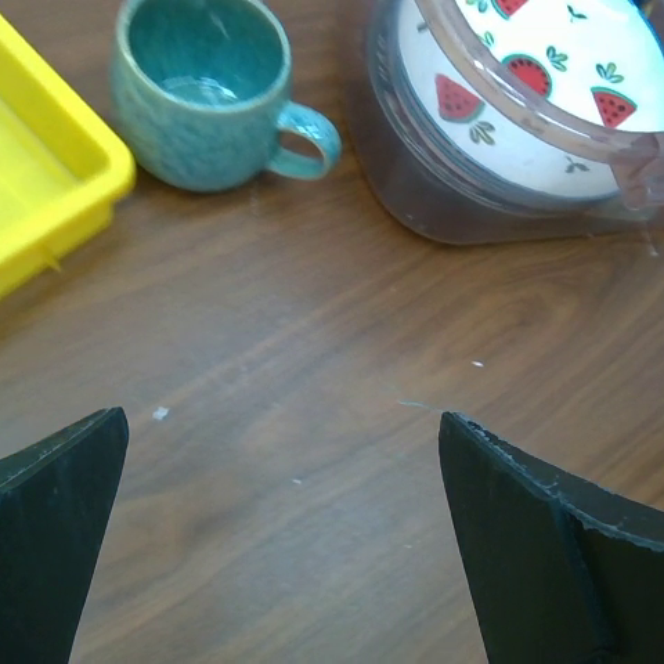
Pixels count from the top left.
If the mug seen at (201, 68) were picked up and set down at the shallow yellow tray seen at (2, 172), it would have traveled across the image to the left.
In image terms, the vertical direction the shallow yellow tray seen at (2, 172) must move to reach the mug seen at (201, 68) is up.
